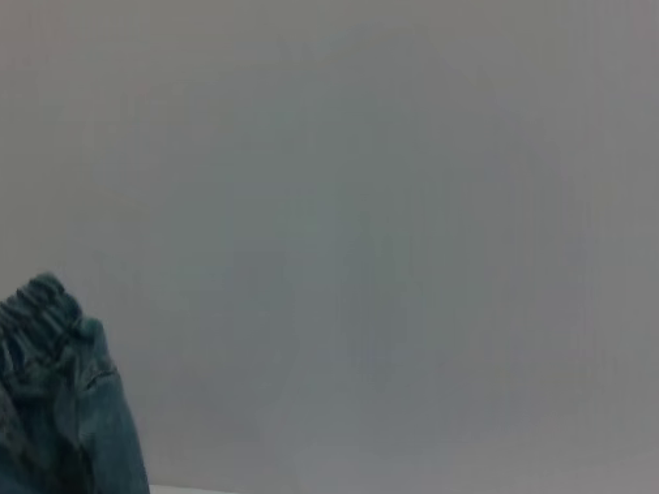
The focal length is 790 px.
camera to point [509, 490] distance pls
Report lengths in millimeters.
453mm
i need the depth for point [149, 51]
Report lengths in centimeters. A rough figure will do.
48cm
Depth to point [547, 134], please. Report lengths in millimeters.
401mm
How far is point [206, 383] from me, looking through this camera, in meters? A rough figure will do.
0.52m
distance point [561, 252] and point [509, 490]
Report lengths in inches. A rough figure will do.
6in
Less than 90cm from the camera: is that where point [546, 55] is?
Yep
